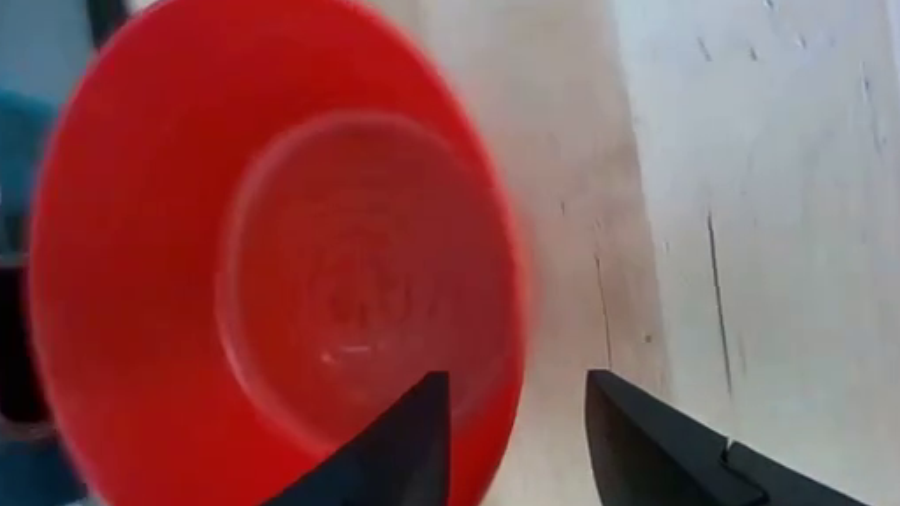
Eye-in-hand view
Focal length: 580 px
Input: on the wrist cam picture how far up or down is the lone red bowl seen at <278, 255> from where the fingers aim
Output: Up 1.4 centimetres.
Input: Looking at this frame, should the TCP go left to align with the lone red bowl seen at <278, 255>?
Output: Yep.
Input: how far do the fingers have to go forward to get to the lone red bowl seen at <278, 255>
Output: 5.3 centimetres.
